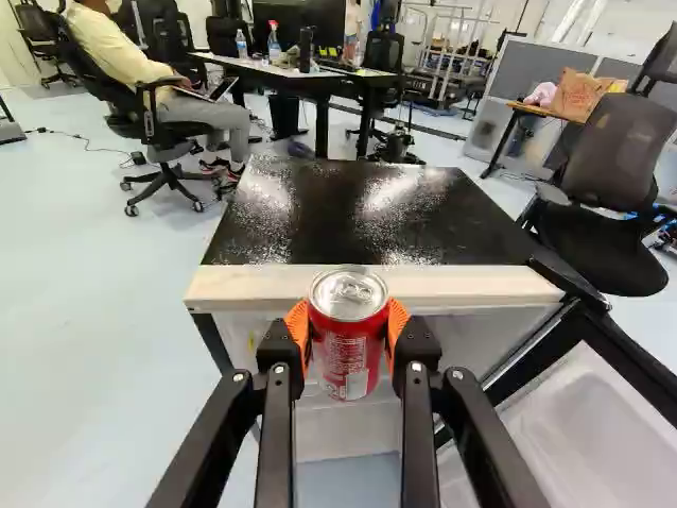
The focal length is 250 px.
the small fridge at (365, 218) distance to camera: 385 millimetres.
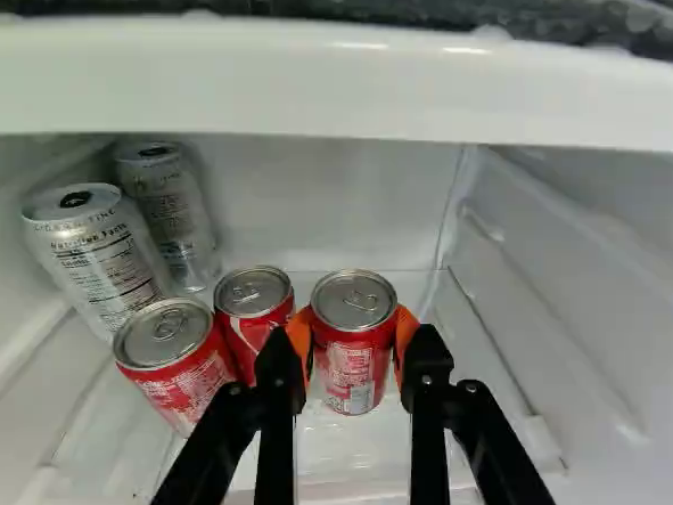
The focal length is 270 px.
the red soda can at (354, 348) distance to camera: 158 millimetres.
